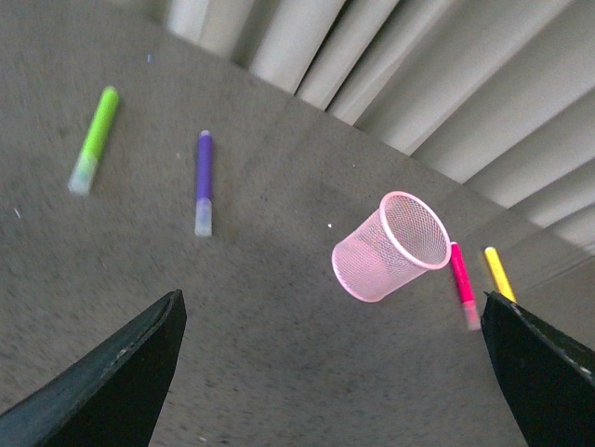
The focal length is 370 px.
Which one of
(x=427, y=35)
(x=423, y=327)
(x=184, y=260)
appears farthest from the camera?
(x=427, y=35)

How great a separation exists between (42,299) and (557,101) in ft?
2.251

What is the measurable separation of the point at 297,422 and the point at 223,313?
10.9cm

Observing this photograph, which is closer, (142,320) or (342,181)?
(142,320)

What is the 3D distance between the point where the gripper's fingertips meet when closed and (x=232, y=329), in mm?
237

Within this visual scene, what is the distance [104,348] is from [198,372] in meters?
0.233

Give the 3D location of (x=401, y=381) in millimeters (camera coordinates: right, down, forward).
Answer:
(107, 158, 382)

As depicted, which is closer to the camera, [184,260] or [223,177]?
[184,260]

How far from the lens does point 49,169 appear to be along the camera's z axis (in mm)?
316

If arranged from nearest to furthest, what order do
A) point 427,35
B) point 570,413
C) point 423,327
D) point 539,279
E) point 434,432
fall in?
1. point 570,413
2. point 434,432
3. point 423,327
4. point 427,35
5. point 539,279

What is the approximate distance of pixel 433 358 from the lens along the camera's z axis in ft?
1.379

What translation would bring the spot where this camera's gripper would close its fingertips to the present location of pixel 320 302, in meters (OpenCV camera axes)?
(0.015, 0.055, 0.283)

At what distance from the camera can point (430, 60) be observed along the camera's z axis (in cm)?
56.4

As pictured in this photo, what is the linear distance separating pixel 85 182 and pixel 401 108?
50.0 cm

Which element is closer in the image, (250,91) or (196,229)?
(196,229)

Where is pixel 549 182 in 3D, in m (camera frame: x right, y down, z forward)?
(0.470, -0.087, 0.685)

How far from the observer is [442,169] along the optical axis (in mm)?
702

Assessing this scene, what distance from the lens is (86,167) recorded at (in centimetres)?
32.7

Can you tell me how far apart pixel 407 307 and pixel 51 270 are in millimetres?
365

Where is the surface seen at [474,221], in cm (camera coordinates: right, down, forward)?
(31.4, -1.3, 65.5)

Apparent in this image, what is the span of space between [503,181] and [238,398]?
2.175 ft

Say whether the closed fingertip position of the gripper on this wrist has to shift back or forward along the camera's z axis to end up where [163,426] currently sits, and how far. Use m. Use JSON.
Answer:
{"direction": "forward", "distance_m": 0.153}

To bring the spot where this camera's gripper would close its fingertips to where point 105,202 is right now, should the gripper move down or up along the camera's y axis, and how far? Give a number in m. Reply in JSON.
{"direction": "up", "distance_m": 0.044}

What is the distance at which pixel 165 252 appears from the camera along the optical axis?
1.074ft

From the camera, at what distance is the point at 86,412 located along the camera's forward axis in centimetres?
6.0

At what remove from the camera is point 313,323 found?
0.366 m

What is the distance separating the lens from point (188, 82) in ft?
1.553
